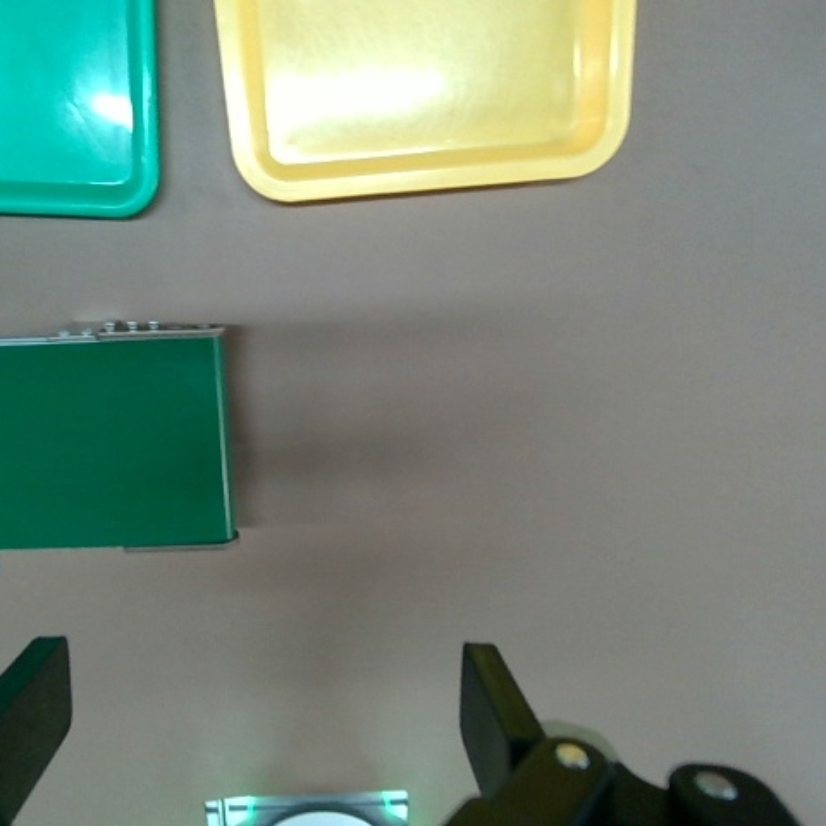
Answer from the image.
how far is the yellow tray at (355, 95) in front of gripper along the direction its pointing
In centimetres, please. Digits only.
32.0

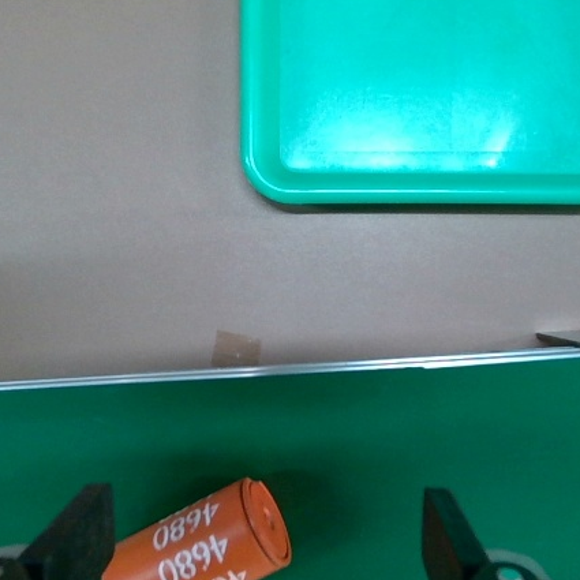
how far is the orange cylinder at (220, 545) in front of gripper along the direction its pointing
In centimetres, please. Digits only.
5.1

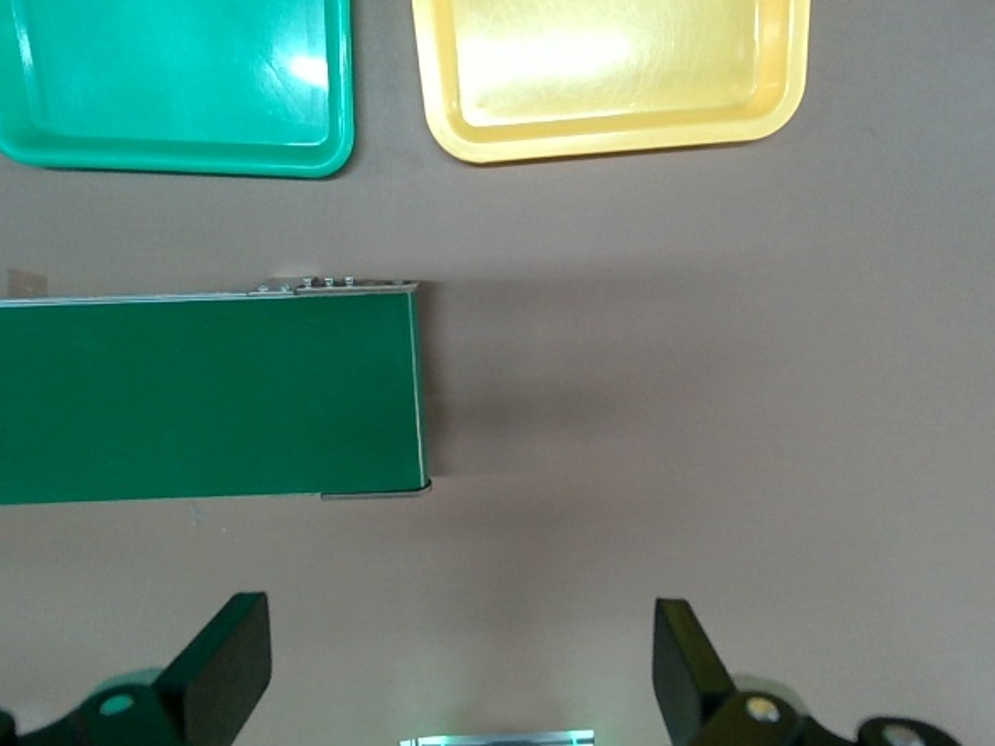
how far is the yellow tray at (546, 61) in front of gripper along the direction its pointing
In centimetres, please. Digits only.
33.0

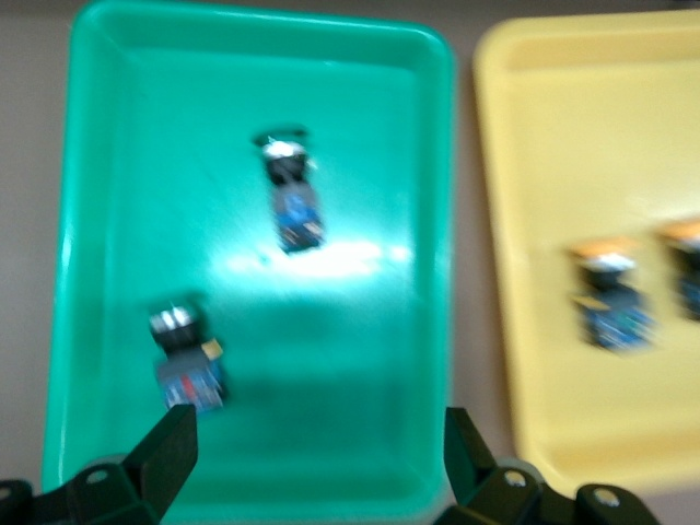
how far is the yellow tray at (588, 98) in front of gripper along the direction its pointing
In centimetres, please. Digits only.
18.2

